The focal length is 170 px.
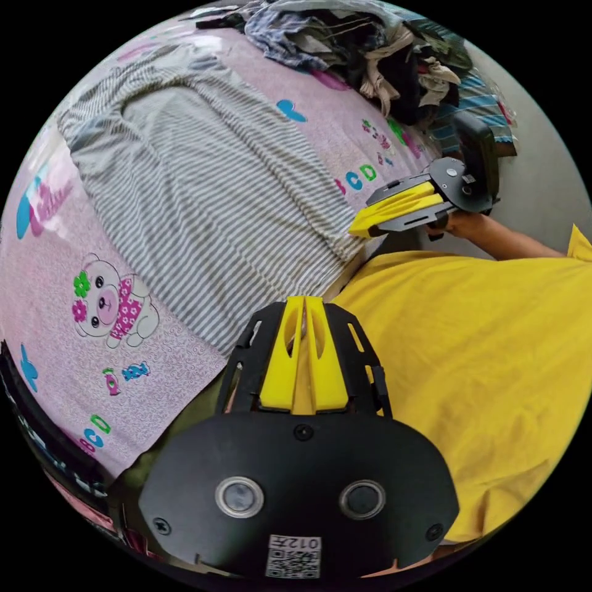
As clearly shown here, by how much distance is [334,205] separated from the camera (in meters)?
0.284

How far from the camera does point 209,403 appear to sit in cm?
24.3

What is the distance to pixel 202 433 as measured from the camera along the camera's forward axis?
0.043 meters

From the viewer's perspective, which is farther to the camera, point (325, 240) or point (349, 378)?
point (325, 240)

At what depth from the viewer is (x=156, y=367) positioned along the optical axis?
7.80 inches

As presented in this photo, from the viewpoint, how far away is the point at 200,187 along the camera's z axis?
0.624 ft

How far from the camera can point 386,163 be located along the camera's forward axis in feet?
1.334

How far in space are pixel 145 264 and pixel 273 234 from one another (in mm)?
193

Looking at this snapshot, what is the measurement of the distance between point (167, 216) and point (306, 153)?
0.834 feet

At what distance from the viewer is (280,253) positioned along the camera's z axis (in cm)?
26.7

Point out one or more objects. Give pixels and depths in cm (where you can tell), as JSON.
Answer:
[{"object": "striped shirt", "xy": [203, 191], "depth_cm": 19.3}, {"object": "pink printed bedsheet", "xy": [55, 296]}, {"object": "cartoon bear", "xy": [111, 305]}]

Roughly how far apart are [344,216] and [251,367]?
31.3cm

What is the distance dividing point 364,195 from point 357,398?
0.443m

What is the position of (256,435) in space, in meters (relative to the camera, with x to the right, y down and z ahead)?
(-0.013, 0.043, 0.045)

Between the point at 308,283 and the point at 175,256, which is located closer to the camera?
the point at 175,256

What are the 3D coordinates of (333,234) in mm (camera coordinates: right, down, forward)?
(63, -117, 286)

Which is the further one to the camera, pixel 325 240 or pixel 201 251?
pixel 325 240

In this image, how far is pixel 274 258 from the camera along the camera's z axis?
10.24 inches
